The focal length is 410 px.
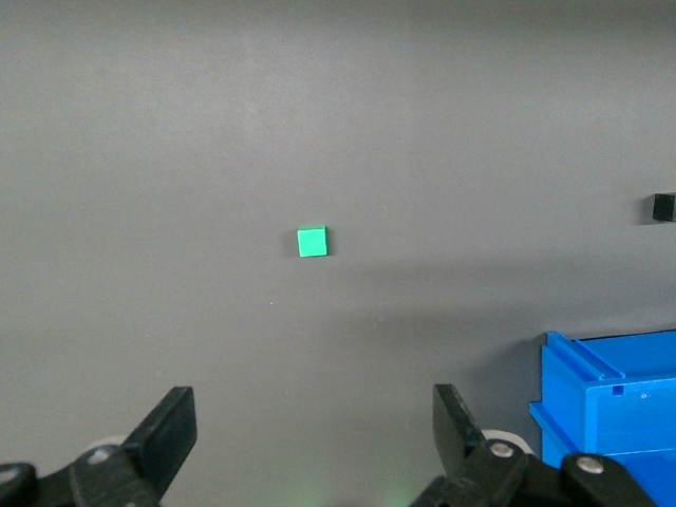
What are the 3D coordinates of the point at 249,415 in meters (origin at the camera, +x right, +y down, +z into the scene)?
(-0.141, 0.243, 0.628)

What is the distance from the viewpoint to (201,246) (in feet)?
1.878

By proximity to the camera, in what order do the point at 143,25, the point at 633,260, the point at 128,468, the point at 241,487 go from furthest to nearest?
the point at 241,487, the point at 633,260, the point at 143,25, the point at 128,468

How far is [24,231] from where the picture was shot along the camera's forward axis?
56.7 centimetres

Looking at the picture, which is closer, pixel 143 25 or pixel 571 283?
pixel 143 25

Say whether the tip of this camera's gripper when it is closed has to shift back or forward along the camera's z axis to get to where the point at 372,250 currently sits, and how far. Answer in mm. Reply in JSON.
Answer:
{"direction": "forward", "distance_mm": 410}

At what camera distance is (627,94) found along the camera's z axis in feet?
1.735

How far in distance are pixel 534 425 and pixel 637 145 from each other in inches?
16.93

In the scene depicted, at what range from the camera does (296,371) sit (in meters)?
0.612

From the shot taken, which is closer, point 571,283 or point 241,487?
point 571,283

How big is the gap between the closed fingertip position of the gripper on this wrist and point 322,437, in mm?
520

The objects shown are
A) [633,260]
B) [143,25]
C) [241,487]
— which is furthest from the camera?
[241,487]

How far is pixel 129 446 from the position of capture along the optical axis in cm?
11.5

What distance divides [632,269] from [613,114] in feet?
0.715

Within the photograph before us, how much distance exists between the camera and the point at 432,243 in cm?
57.1

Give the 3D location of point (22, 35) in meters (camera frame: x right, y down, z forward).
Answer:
(-0.401, -0.280, 0.513)

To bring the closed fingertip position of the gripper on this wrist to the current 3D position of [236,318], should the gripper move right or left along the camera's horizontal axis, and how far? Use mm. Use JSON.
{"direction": "left", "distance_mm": 143}

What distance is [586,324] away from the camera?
0.595 metres

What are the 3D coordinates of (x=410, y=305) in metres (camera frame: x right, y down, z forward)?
(0.099, 0.069, 0.590)

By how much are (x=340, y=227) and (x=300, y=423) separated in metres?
0.310

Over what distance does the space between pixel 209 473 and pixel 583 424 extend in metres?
0.547

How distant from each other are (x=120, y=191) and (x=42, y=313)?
0.222 m

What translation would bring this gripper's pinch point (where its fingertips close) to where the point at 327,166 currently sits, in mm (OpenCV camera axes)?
(-8, -185, 385)

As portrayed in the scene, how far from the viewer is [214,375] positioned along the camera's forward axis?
24.15 inches

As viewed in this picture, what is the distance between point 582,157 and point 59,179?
708mm

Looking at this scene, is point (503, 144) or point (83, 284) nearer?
point (503, 144)

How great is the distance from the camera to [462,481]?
8.8 cm
